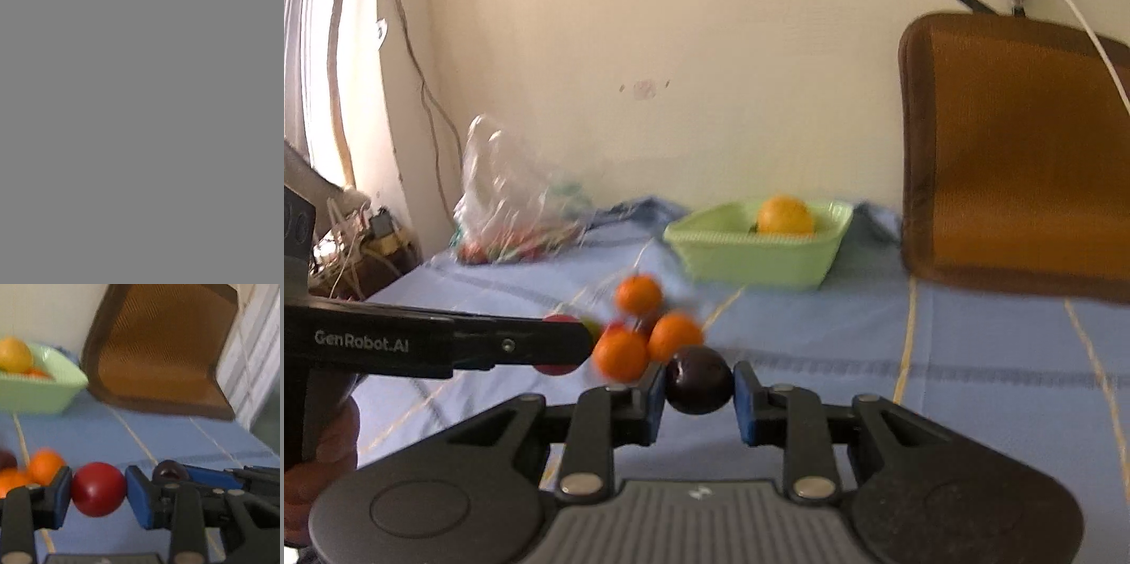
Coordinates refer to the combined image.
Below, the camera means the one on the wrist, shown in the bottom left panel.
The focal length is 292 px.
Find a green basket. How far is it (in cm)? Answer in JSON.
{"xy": [17, 394], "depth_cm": 31.8}
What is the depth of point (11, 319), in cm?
44.8
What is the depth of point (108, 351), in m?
0.54
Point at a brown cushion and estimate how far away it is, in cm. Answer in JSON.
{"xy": [158, 332], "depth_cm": 55.6}
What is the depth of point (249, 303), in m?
0.65
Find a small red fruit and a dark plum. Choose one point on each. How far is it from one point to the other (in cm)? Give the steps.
Small red fruit: pixel (98, 483), depth: about 14.1 cm
Dark plum: pixel (2, 459), depth: about 22.2 cm
Offset across the image: about 7.9 cm
Depth offset = 22.2 - 14.1 = 8.1 cm
Distance = sqrt(offset across the image^2 + depth offset^2) = sqrt(7.9^2 + 8.1^2) = 11.3 cm
